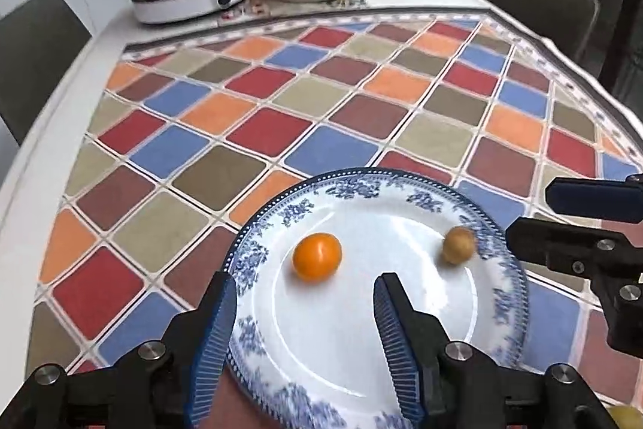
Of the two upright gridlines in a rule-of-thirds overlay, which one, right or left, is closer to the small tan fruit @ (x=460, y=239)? right
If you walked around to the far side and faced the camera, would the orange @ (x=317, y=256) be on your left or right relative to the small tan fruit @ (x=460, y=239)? right
